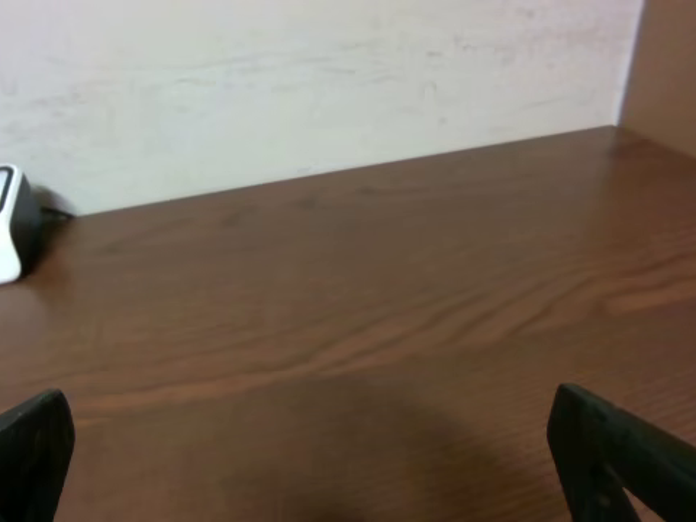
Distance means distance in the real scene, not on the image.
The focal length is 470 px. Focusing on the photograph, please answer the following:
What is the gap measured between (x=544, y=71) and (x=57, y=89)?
0.564m

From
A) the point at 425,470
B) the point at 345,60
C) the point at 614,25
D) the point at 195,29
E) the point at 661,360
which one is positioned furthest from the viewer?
the point at 614,25

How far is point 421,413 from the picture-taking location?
0.951ft

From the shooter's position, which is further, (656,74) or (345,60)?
(656,74)

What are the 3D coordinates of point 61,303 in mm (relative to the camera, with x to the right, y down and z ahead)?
(-261, 39, 405)

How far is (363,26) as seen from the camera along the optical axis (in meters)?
0.516

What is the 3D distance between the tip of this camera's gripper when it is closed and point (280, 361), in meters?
0.244

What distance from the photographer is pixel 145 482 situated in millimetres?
258

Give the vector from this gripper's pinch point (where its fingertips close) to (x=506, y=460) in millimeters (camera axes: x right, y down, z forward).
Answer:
(94, 73, 168)

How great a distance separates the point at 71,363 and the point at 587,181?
1.741ft

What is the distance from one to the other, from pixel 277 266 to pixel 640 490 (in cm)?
37.5

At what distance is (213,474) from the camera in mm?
261

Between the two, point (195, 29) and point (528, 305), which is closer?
point (528, 305)

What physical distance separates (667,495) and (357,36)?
1.745 ft

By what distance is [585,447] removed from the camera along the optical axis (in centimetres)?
8.7

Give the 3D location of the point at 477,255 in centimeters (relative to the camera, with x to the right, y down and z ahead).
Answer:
(11.3, -0.4, 42.5)

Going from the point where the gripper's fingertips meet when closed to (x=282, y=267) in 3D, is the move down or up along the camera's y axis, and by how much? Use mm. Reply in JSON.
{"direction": "up", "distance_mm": 28}

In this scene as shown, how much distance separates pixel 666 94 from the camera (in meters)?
0.582

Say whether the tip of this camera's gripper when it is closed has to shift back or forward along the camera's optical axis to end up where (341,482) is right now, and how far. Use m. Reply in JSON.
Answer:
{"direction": "forward", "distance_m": 0.160}

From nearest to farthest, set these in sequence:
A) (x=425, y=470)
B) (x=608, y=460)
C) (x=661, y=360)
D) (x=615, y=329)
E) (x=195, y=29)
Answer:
(x=608, y=460) < (x=425, y=470) < (x=661, y=360) < (x=615, y=329) < (x=195, y=29)

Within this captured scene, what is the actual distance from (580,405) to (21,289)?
1.621 ft

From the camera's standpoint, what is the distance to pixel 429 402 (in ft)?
0.974

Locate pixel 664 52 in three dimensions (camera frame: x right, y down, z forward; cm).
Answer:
(36.4, -24.1, 57.5)

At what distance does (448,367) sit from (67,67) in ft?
1.555

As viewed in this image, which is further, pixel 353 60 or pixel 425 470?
pixel 353 60

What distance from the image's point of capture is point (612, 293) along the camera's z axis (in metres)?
0.373

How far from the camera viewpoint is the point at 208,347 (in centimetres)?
34.8
